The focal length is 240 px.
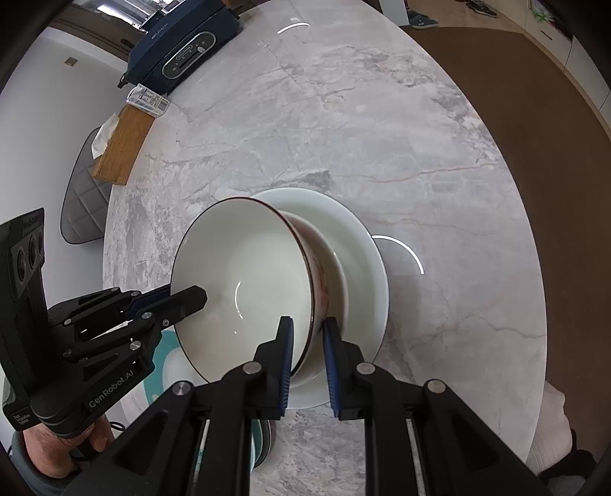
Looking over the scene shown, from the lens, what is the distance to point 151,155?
0.371 metres

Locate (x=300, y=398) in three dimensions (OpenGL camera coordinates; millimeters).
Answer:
(-3, -87, -132)

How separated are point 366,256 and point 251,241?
78 mm

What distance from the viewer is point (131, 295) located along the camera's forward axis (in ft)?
0.449

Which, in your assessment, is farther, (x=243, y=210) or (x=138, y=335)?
(x=243, y=210)

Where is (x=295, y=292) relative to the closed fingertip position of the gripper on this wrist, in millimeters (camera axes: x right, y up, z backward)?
(-7, 18, -18)

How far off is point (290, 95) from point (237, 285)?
236 millimetres

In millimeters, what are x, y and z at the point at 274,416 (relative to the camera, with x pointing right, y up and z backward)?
(-10, -49, -62)

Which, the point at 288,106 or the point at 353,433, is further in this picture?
the point at 288,106

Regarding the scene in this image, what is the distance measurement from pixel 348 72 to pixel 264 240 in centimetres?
23.2

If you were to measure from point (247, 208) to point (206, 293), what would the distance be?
0.073 metres

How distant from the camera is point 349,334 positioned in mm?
125

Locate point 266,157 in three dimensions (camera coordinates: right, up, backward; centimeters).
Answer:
(-4.2, 11.6, -23.5)

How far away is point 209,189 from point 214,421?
273mm

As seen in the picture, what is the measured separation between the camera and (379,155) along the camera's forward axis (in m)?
0.185

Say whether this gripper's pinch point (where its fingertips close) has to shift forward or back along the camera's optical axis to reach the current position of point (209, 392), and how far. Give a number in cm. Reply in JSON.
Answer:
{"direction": "back", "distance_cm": 6.2}

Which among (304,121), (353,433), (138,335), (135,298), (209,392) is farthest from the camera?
(304,121)

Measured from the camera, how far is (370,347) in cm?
11.9

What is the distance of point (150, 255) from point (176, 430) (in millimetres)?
349

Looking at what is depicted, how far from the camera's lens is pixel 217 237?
0.155 meters

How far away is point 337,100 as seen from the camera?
208 millimetres

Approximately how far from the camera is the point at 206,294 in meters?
0.153

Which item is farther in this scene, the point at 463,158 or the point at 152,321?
the point at 463,158

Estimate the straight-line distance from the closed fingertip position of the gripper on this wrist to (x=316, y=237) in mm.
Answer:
51

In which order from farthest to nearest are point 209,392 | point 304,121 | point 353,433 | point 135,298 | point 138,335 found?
point 304,121 > point 353,433 > point 135,298 > point 138,335 > point 209,392

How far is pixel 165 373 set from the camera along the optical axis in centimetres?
24.3

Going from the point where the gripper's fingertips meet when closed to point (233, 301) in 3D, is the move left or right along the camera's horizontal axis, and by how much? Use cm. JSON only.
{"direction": "left", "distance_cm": 5.5}
